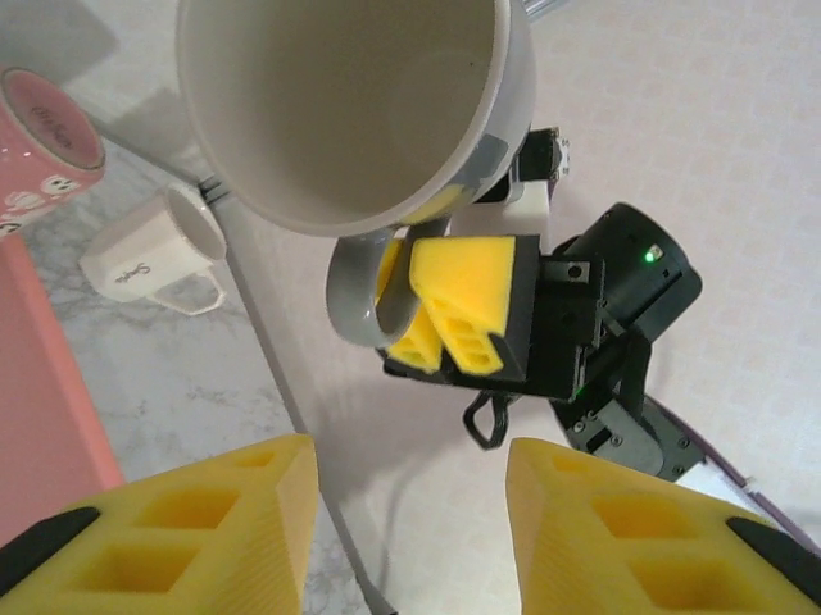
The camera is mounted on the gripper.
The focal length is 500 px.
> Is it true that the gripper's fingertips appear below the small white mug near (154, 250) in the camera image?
Yes
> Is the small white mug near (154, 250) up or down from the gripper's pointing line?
Down
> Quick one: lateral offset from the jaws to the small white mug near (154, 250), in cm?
Left 23.0 centimetres
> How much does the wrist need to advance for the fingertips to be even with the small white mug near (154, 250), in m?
0.332 metres
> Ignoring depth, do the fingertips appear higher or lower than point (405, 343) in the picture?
Lower
